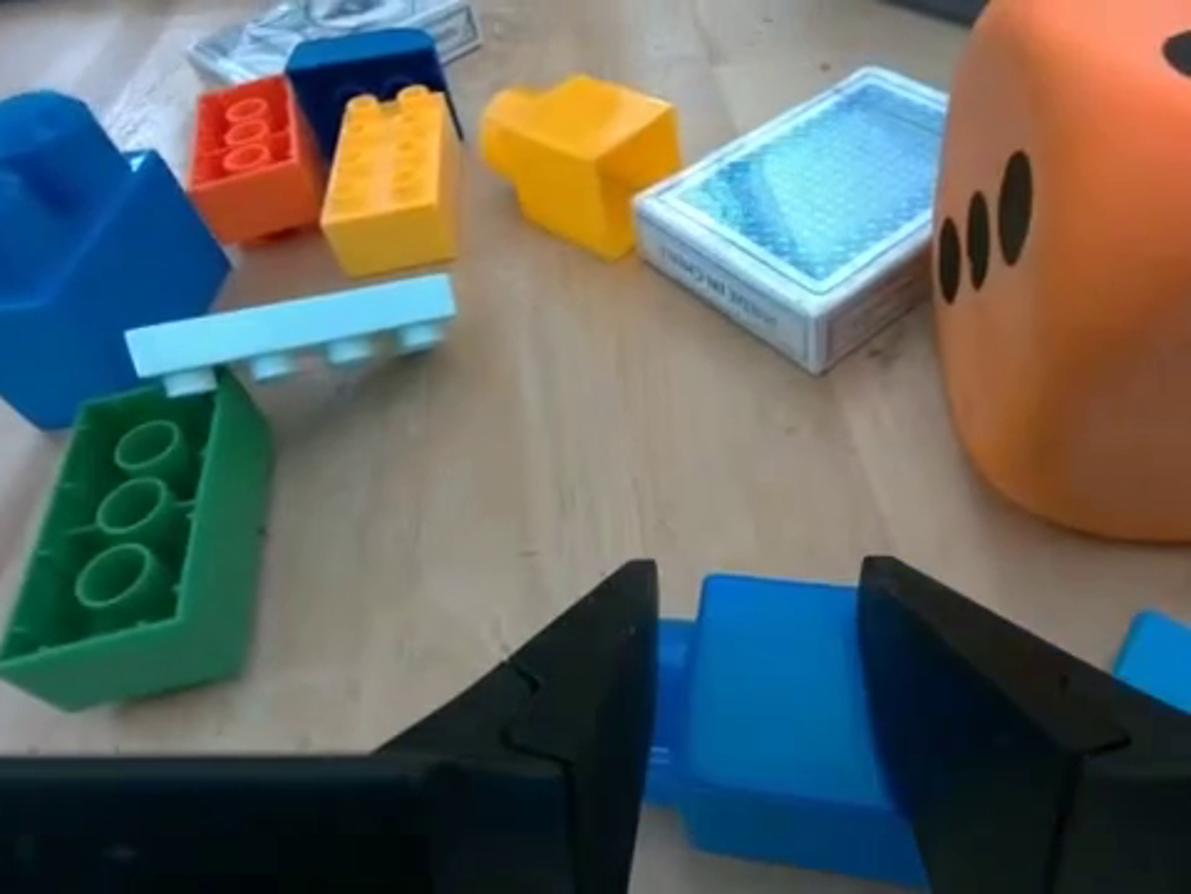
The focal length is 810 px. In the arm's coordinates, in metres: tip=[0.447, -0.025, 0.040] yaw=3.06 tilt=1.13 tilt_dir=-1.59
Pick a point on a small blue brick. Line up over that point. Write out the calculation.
Small blue brick: pixel (1179, 666)
Going straight down, the gripper lands at: (760, 619)
Gap right in the picture ~ 0.056 m
Gap up in the picture ~ -0.008 m
Picture right, in the arm's axes = (cos(yaw), sin(yaw)) = (cos(3.06), sin(3.06)) = (-0.997, 0.082)
Picture up, in the arm's axes = (-sin(yaw), cos(yaw)) = (-0.082, -0.997)
Move = gap right * picture right + gap up * picture up = 0.056 * (-0.997, 0.082) + (-0.008) * (-0.082, -0.997) = (-0.055, 0.013) m
Goal = tip + move = (0.447, -0.025) + (-0.055, 0.013) = (0.392, -0.012) m
Length of the move = sqrt((-0.055)**2 + 0.013**2) = 0.057 m
Already lined up (within 0.02 m)? 0.057 >= 0.02, so no
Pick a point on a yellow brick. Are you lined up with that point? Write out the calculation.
Yellow brick: pixel (579, 137)
Going straight down, the gripper lands at: (760, 619)
Gap right in the picture ~ -0.036 m
Gap up in the picture ~ 0.137 m
Picture right, in the arm's axes = (cos(yaw), sin(yaw)) = (cos(3.06), sin(3.06)) = (-0.997, 0.082)
Picture up, in the arm's axes = (-sin(yaw), cos(yaw)) = (-0.082, -0.997)
Move = gap right * picture right + gap up * picture up = -0.036 * (-0.997, 0.082) + 0.137 * (-0.082, -0.997) = (0.025, -0.140) m
Goal = tip + move = (0.447, -0.025) + (0.025, -0.140) = (0.472, -0.165) m
Length of the move = sqrt(0.025**2 + (-0.140)**2) = 0.142 m
Lined up (within 0.02 m)? 0.142 >= 0.02, so no
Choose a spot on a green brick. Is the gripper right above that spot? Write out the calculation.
Green brick: pixel (132, 619)
Going straight down, the gripper lands at: (760, 619)
Gap right in the picture ~ -0.111 m
Gap up in the picture ~ 0.014 m
Picture right, in the arm's axes = (cos(yaw), sin(yaw)) = (cos(3.06), sin(3.06)) = (-0.997, 0.082)
Picture up, in the arm's axes = (-sin(yaw), cos(yaw)) = (-0.082, -0.997)
Move = gap right * picture right + gap up * picture up = -0.111 * (-0.997, 0.082) + 0.014 * (-0.082, -0.997) = (0.110, -0.023) m
Goal = tip + move = (0.447, -0.025) + (0.110, -0.023) = (0.557, -0.048) m
Length of the move = sqrt(0.110**2 + (-0.023)**2) = 0.112 m
Lined up (within 0.02 m)? 0.112 >= 0.02, so no
